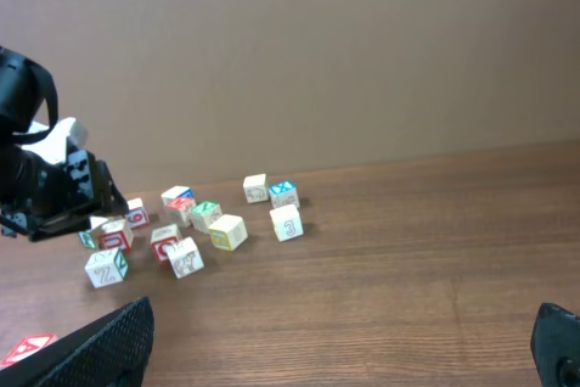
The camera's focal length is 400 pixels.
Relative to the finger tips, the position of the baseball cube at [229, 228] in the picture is higher.
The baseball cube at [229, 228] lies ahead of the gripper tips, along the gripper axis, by 12.7in.
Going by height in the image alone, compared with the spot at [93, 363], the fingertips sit higher.
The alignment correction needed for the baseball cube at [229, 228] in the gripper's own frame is 5.3in to the left and 6.9in down.
